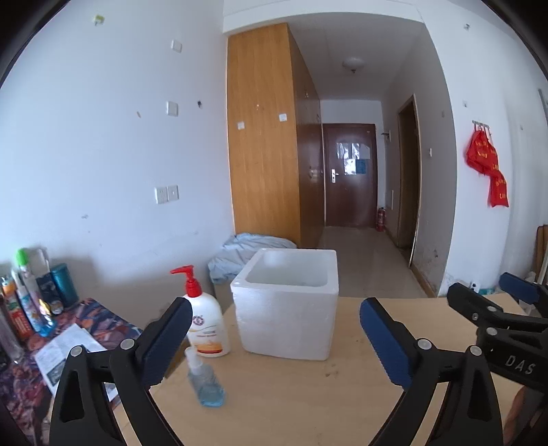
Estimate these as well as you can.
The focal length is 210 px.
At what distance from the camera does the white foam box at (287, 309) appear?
0.32 m
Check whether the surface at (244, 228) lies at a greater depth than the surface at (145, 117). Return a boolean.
true
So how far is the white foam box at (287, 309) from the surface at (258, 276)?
0.12 m
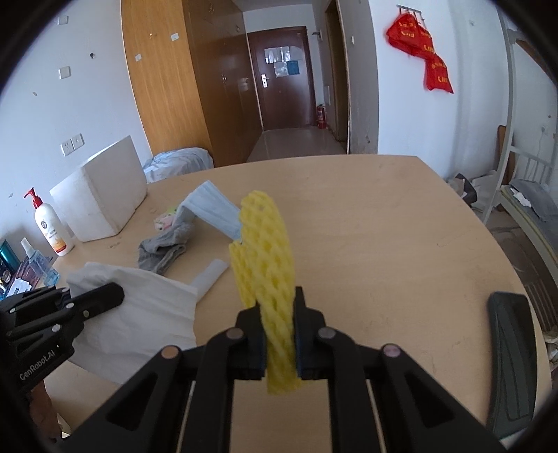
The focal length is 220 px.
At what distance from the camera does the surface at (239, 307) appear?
0.20 m
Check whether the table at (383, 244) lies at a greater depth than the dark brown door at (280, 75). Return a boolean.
false
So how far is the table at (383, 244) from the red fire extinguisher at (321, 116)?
3.75 m
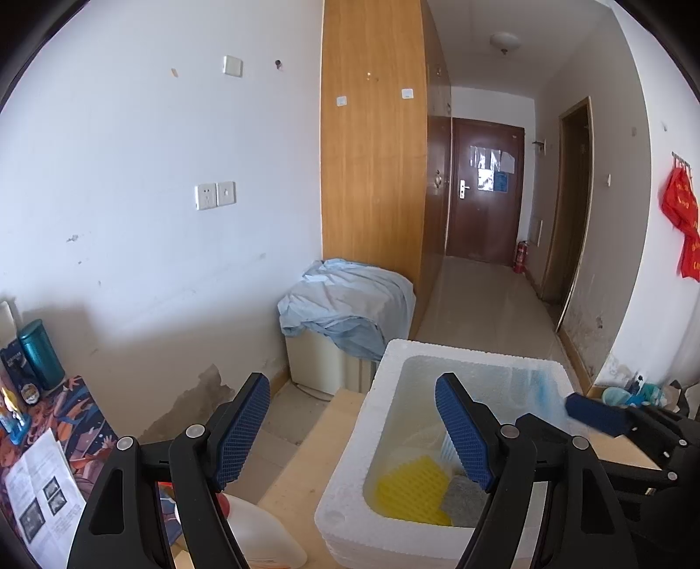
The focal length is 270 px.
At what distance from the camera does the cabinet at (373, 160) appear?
1.25 m
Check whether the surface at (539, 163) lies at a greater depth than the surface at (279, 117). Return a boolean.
true
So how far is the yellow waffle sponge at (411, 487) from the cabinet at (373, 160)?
1.39 m
